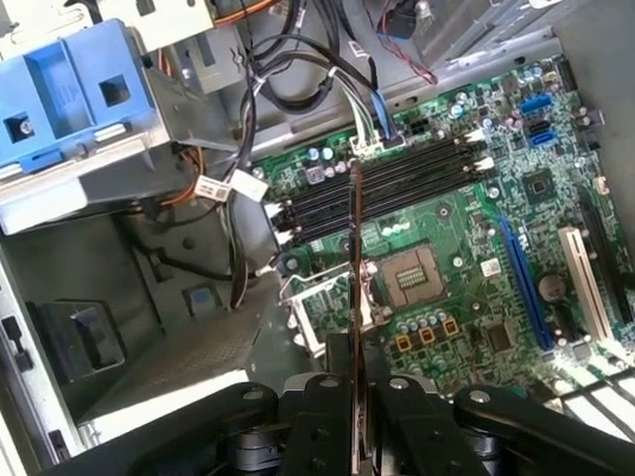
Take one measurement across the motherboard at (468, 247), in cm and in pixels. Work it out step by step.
Physical span ≈ 24.9 cm
Endpoints: (281, 294), (614, 212)
Span in the image = sqrt((614 - 281)^2 + (294 - 212)^2) = 343 px
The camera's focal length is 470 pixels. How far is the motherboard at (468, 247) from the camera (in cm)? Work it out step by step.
Depth = focal length * physical span / span in the image = 470 * 24.9 / 343 = 34.1 cm
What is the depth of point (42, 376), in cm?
20.3
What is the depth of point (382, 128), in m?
0.33
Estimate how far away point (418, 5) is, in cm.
27.2
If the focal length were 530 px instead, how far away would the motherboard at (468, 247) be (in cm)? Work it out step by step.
Depth = focal length * physical span / span in the image = 530 * 24.9 / 343 = 38.5 cm
